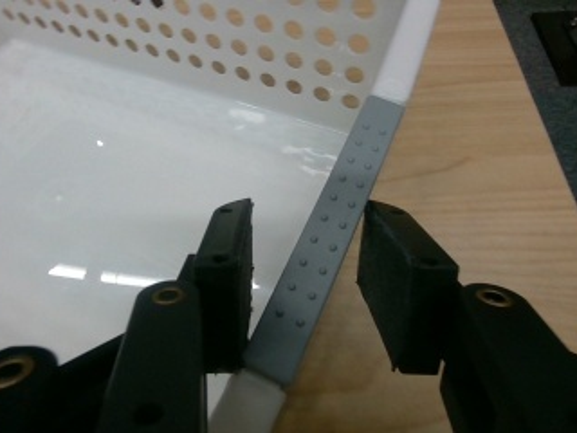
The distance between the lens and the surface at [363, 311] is 16.3 centimetres.
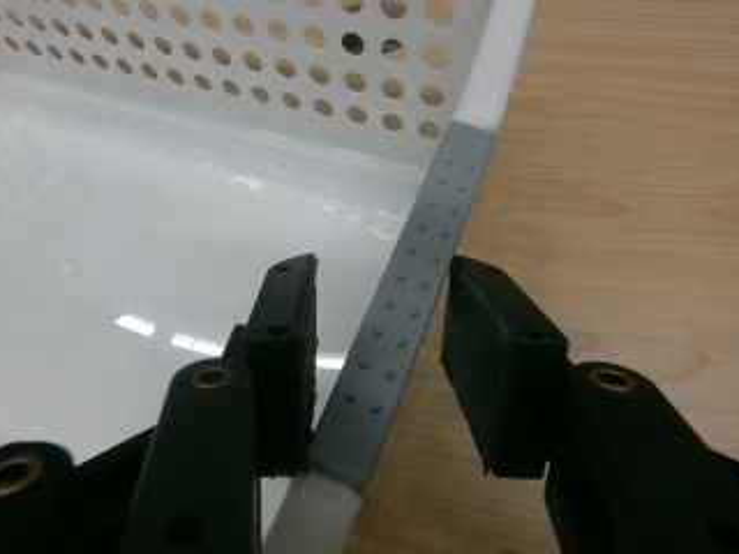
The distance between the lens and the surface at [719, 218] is 19.6 centimetres.
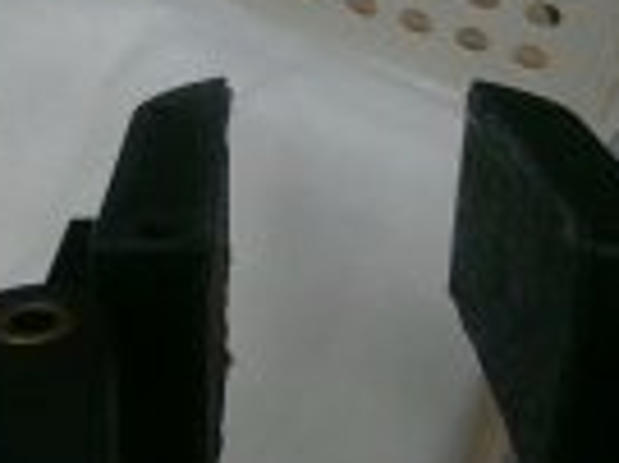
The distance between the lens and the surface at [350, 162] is 24.9 centimetres.
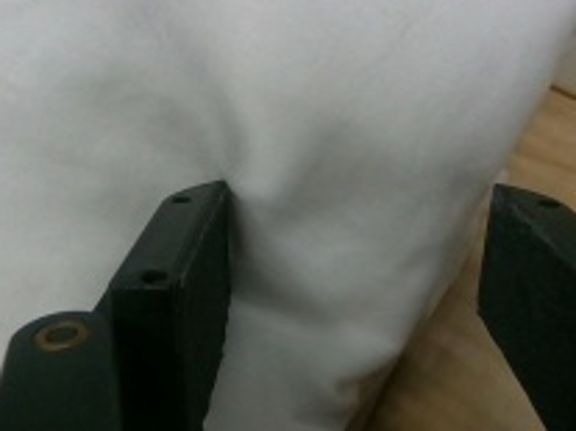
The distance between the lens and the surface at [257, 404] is 10.0 centimetres.
